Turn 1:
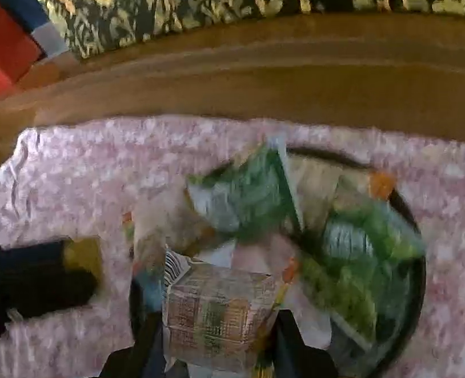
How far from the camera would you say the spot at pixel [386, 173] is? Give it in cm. 19.7
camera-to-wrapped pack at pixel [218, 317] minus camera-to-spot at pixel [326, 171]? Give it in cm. -10.0
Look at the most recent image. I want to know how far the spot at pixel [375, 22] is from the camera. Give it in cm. 18.6
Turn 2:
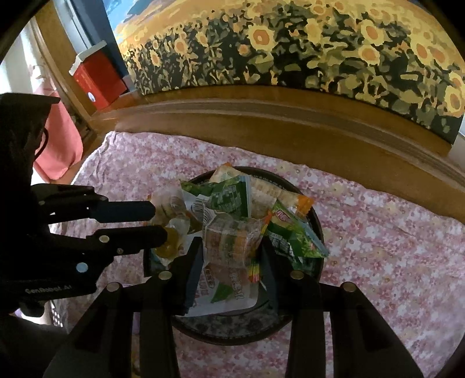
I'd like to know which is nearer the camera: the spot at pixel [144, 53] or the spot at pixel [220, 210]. spot at pixel [220, 210]
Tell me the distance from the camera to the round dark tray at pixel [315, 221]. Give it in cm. 14.2
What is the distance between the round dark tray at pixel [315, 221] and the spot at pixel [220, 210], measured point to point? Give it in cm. 8.3
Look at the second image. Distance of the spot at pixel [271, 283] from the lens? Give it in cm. 8.0
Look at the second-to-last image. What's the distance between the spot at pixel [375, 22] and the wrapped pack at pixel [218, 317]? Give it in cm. 19.0
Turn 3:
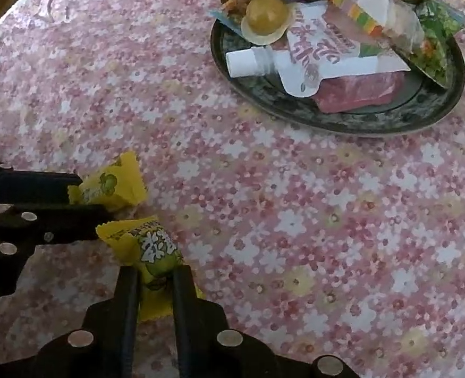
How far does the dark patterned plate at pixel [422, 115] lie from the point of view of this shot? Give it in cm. 15.9
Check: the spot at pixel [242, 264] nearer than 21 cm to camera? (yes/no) Yes
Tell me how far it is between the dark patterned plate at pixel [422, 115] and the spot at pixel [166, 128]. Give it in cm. 15.2
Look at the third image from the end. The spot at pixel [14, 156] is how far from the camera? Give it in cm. 44.6
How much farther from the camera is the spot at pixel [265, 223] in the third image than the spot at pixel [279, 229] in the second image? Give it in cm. 2.7
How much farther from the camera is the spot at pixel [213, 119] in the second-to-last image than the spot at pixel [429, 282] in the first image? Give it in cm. 3.1
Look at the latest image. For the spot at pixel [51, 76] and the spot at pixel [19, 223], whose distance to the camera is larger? spot at pixel [51, 76]
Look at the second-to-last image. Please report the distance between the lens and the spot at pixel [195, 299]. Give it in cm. 11.8
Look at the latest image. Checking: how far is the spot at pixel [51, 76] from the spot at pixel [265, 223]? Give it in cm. 22.9
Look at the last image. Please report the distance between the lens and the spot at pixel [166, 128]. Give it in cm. 19.0
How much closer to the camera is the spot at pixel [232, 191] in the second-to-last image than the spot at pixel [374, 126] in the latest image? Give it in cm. 3.7
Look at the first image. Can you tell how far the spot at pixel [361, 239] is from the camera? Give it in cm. 15.3
